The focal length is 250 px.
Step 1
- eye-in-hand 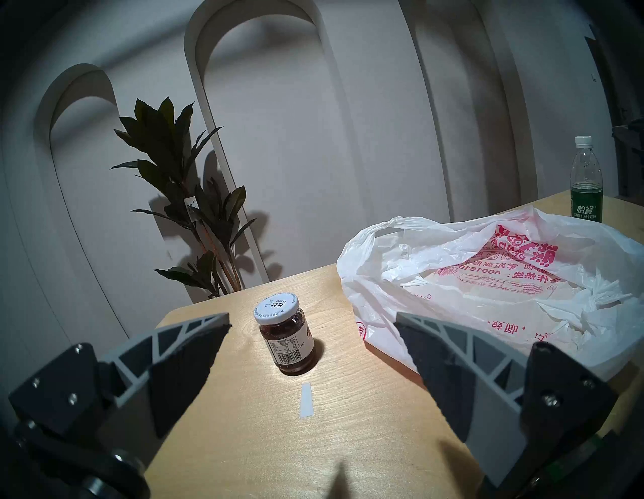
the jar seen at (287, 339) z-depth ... 0.28 m
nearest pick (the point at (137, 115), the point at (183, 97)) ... the point at (137, 115)
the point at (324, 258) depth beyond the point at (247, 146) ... 0.24 m
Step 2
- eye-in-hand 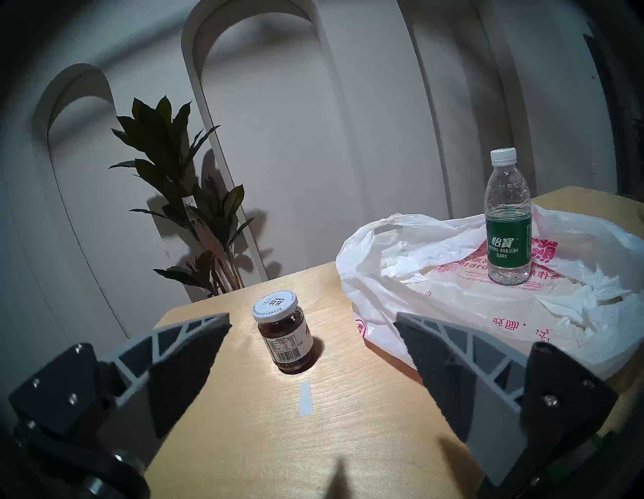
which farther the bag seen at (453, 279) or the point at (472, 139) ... the point at (472, 139)
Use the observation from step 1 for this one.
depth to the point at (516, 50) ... 1.28 m
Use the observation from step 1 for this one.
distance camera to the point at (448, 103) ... 1.55 m
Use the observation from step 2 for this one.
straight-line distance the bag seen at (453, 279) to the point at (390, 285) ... 0.18 m
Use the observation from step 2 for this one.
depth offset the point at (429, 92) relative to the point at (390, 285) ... 1.27 m
